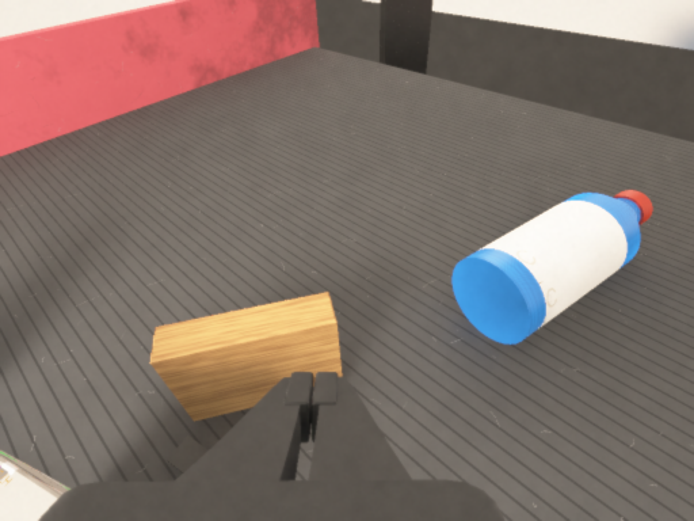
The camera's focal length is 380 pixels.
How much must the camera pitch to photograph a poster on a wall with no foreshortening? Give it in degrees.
44 deg

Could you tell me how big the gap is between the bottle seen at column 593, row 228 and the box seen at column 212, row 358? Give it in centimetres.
9.6 centimetres

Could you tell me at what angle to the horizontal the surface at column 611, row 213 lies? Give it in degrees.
17 deg

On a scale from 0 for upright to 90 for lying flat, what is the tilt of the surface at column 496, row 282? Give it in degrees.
0 deg

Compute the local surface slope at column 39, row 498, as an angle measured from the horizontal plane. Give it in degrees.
0 deg

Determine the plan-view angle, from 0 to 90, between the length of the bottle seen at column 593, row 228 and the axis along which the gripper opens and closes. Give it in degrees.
33 deg

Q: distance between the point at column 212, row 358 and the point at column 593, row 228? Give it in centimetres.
25.0 centimetres

